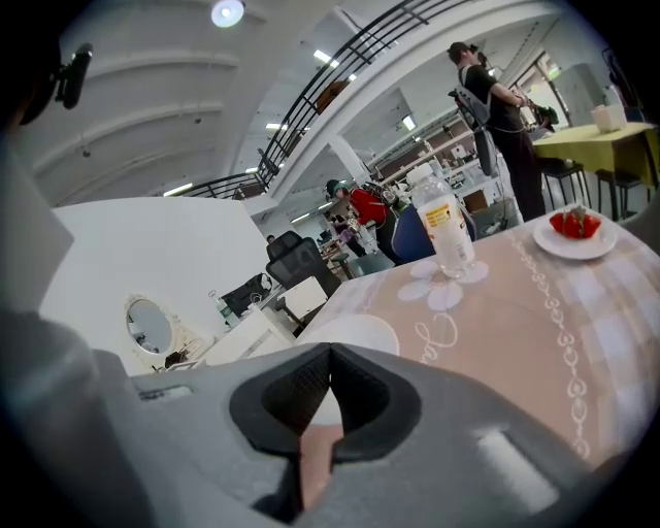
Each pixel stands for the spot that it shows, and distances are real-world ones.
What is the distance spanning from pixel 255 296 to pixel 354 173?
8.373 feet

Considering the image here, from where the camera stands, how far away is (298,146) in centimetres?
269.3

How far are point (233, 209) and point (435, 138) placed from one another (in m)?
3.333

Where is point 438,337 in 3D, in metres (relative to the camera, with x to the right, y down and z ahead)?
(0.139, 0.094, 0.167)

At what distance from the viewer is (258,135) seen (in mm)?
3232

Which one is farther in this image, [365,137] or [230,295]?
[365,137]

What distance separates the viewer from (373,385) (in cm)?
6.1

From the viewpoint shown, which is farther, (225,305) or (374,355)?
(225,305)

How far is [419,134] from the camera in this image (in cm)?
198.1

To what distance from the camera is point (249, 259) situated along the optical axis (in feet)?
5.825

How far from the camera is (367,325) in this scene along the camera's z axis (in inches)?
11.03

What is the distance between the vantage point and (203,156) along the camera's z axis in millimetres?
2906

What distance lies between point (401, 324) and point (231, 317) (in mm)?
1321

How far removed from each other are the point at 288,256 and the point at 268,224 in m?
3.819

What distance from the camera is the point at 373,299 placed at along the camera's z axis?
34.5 cm

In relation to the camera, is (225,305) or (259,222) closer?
(225,305)

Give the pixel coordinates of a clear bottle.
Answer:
[440,223]

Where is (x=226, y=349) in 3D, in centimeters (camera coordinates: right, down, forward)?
(-38.7, 31.3, 47.2)
